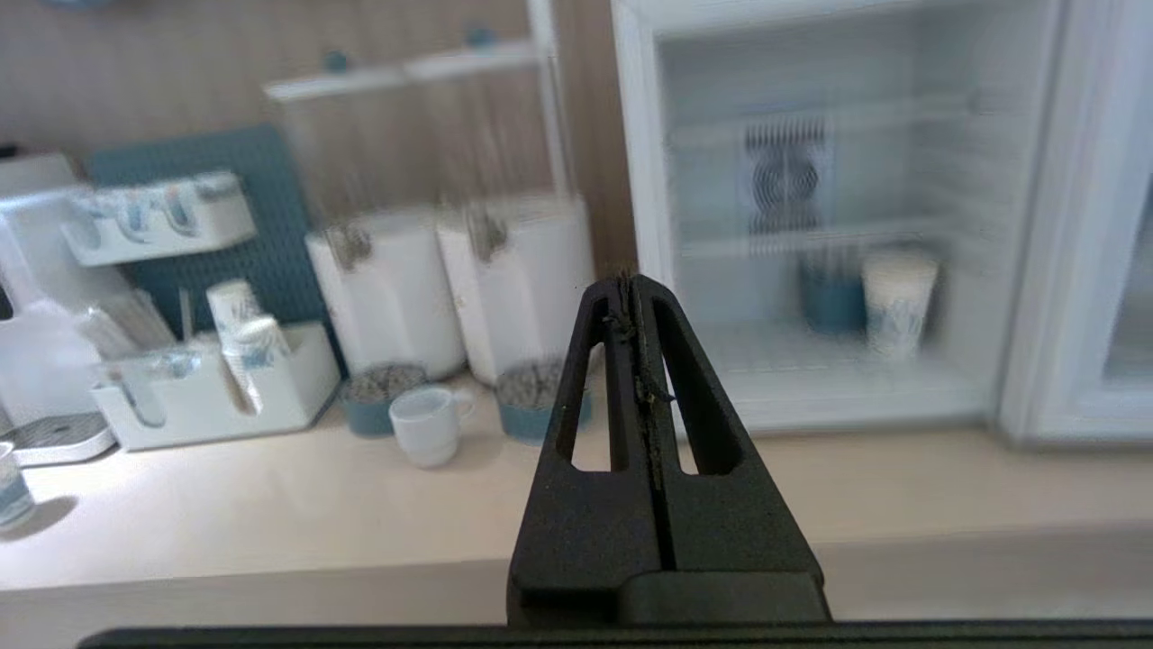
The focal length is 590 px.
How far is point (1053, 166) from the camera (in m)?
0.48
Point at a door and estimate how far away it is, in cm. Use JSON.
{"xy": [1095, 271], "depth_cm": 49.0}
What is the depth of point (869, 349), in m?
0.69
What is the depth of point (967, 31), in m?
0.57
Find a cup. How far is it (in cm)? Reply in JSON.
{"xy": [422, 425], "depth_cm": 66.5}
